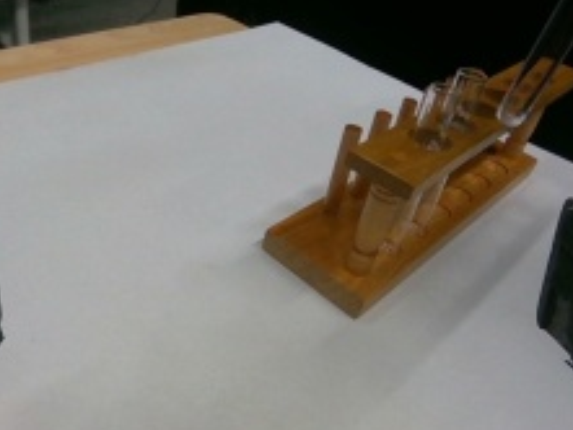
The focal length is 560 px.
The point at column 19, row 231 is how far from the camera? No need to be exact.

Roughly 29 cm from the viewpoint.

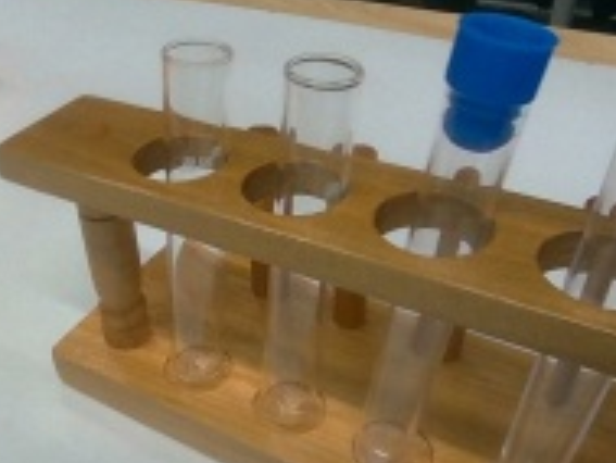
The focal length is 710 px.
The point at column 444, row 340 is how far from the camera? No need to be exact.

Roughly 15 cm from the viewpoint.

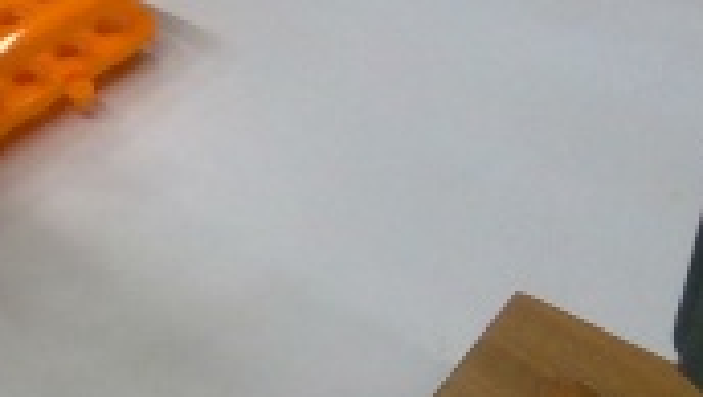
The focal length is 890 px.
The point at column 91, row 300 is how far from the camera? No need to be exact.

Roughly 28 cm from the viewpoint.

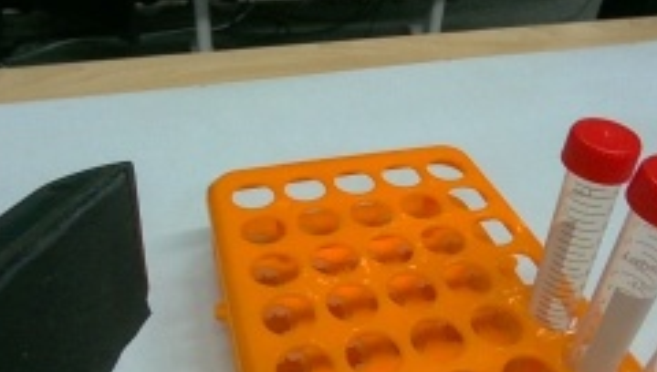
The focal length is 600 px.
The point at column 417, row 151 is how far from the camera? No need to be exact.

Roughly 29 cm from the viewpoint.

